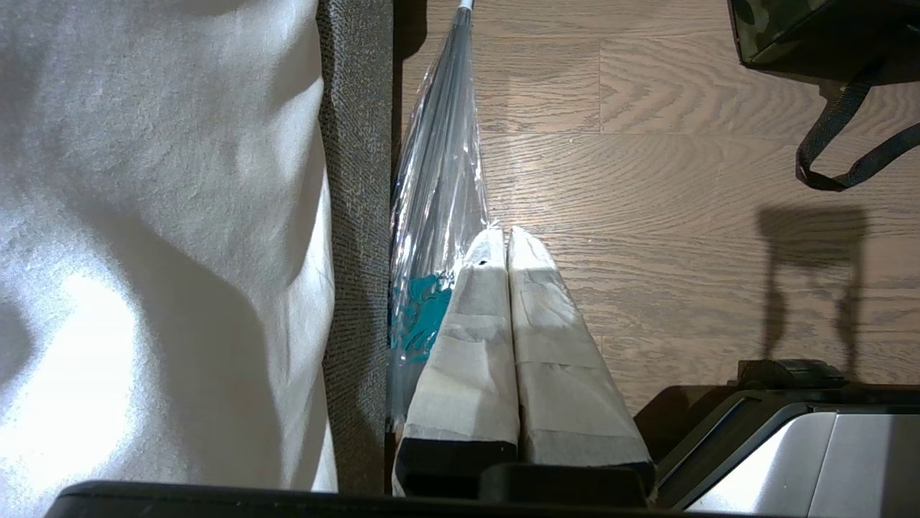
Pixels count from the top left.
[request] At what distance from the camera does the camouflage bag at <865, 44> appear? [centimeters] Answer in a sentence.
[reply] I'd estimate 50.1cm.
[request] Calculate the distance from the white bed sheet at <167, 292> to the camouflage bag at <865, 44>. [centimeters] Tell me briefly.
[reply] Straight line: 68.4cm.
